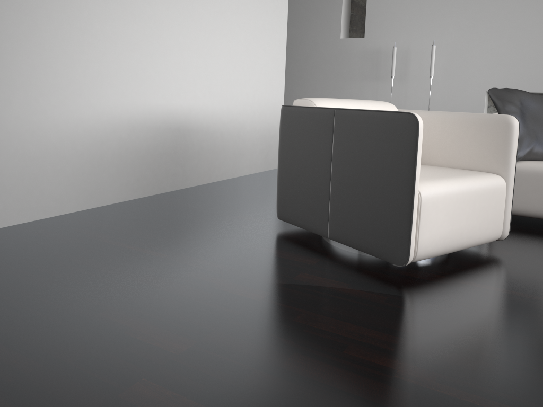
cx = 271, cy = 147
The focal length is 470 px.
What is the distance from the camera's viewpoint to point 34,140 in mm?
2418

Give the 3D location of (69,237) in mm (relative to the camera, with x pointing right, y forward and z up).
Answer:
(-954, 2207, -424)

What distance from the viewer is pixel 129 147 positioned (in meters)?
2.99

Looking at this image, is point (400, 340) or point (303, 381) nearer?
point (303, 381)

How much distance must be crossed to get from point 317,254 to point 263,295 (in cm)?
53

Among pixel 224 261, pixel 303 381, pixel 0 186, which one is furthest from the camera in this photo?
pixel 0 186

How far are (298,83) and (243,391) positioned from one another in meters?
5.28

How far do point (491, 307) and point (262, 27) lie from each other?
320 cm

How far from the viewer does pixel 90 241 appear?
2148mm

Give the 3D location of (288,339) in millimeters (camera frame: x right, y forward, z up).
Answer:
(48, 1344, -553)

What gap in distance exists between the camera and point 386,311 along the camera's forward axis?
5.09 feet

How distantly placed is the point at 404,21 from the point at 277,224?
12.2 feet

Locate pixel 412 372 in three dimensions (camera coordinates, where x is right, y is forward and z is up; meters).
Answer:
(0.36, 1.20, -0.58)

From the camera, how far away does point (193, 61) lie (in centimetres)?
345

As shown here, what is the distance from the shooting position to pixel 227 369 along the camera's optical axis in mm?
1182

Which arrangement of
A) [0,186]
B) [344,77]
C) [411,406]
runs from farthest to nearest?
[344,77] → [0,186] → [411,406]

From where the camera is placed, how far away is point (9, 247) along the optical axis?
2031 millimetres

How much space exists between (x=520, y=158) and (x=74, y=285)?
2478 mm

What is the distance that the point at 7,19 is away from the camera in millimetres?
2245

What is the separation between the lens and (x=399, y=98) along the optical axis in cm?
551

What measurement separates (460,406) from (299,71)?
5317 millimetres

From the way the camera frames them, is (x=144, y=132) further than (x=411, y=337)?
Yes

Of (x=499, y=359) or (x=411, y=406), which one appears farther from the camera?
(x=499, y=359)
